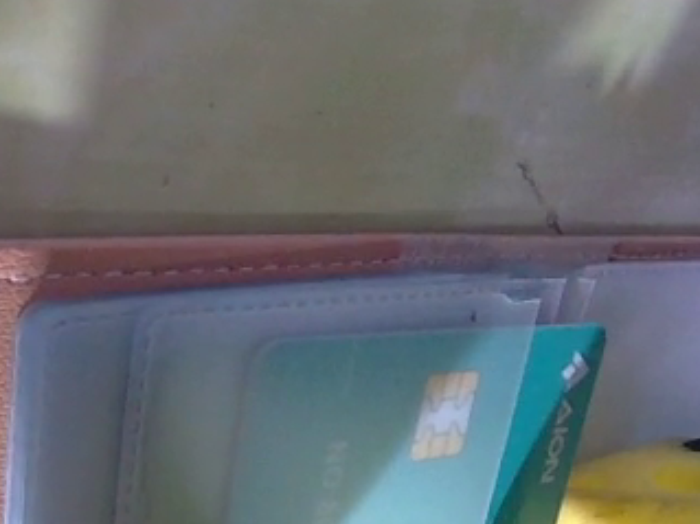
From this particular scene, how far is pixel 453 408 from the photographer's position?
105mm

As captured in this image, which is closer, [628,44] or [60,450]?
[60,450]

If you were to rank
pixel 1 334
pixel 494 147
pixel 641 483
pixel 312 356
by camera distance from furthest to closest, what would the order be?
1. pixel 641 483
2. pixel 494 147
3. pixel 312 356
4. pixel 1 334

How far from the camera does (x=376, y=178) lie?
99mm

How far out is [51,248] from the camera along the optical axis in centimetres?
7.0

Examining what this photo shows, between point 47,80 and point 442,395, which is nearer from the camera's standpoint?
point 47,80

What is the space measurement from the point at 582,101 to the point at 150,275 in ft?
0.23

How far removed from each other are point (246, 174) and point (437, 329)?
0.097 ft

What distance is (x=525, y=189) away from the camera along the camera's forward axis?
11.8cm

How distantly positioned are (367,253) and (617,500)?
5.8cm

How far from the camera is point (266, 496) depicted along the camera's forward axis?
91 mm

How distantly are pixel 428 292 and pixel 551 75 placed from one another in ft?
0.12

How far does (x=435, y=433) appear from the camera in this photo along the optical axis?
0.10m

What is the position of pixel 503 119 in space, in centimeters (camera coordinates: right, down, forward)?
(1.8, -1.7, 11.1)

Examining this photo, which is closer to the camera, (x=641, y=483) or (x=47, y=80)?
(x=47, y=80)

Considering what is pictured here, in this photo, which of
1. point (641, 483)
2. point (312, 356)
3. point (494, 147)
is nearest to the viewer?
point (312, 356)

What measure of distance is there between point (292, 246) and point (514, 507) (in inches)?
2.04

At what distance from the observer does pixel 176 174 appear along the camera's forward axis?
81mm

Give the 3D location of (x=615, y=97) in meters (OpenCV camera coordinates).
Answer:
(0.036, -0.022, 0.126)

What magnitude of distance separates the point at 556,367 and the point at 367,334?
0.105 feet

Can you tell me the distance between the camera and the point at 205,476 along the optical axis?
8.5cm

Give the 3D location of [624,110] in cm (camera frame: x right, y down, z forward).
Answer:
(3.7, -2.1, 12.8)

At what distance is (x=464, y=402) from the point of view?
0.11 m
